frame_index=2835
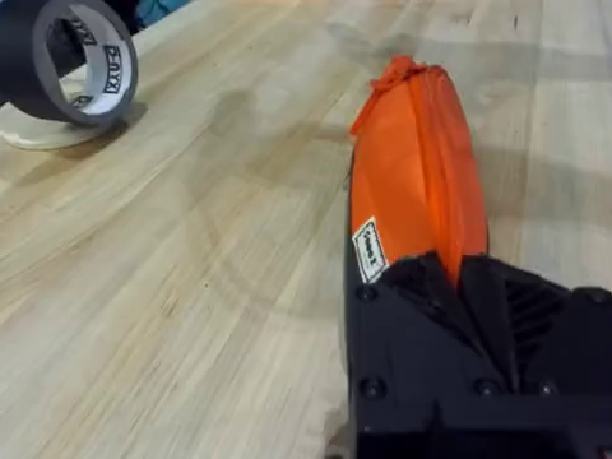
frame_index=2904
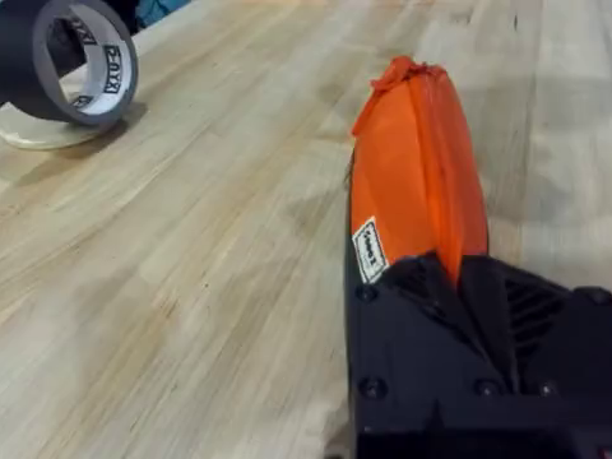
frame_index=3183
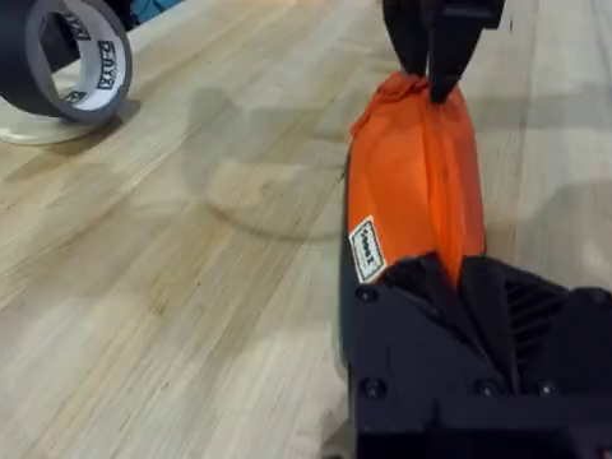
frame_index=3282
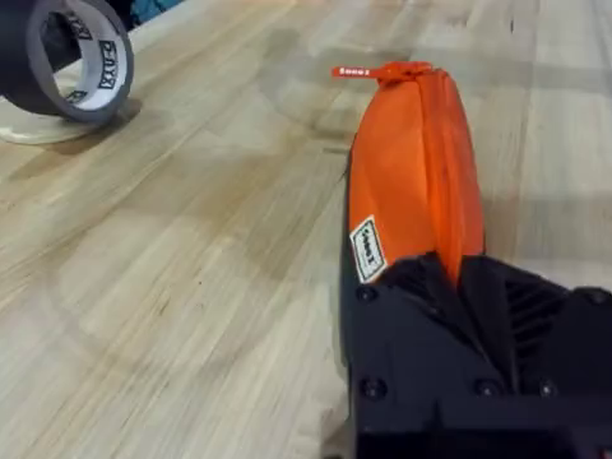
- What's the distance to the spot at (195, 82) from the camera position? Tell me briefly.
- The camera is 47.3 cm from the spot at (195, 82).
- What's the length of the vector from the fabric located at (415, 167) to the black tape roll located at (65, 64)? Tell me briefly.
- roughly 41.5 cm
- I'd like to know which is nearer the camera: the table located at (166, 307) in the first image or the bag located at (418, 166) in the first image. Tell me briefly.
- The bag is in front.
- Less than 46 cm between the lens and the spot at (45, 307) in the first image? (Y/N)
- Y
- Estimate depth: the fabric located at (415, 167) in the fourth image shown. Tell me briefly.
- Approximately 22.9 cm.
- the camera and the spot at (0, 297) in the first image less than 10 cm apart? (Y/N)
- N
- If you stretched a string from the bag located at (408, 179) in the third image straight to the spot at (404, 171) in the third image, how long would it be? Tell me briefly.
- roughly 0.6 cm
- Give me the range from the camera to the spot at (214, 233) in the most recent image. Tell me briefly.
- 31.8 cm from the camera.
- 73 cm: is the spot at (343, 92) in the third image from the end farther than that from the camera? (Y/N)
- N
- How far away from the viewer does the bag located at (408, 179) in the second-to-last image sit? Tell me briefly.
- It's roughly 23.0 cm from the lens.
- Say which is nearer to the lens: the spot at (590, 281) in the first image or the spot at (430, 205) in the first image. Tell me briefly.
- Looks like the spot at (430, 205) in the first image.
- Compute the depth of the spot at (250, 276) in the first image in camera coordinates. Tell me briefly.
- Close to 29.4 cm.
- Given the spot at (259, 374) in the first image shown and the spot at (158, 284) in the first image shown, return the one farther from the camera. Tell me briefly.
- The spot at (158, 284) in the first image shown, I'd say.
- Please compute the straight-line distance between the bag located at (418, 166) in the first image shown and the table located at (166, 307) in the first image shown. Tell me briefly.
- Close to 16.5 cm.
